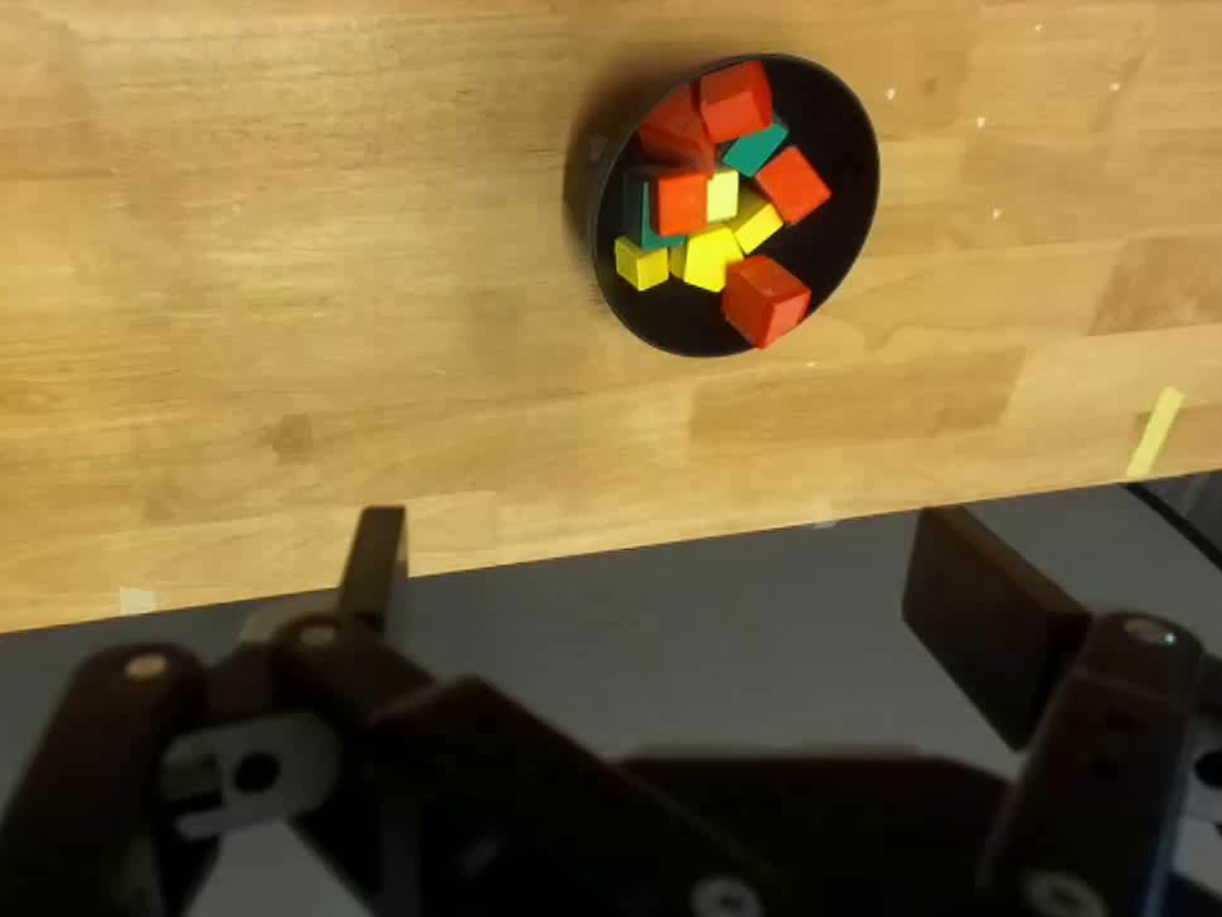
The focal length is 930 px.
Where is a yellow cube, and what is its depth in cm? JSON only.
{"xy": [640, 265], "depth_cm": 55.5}
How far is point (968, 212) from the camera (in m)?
0.622
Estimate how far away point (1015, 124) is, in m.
0.595
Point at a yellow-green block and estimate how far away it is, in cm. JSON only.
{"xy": [703, 259], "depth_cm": 56.0}
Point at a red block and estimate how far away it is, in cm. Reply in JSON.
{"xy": [765, 294], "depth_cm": 54.8}
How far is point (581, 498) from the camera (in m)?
0.678
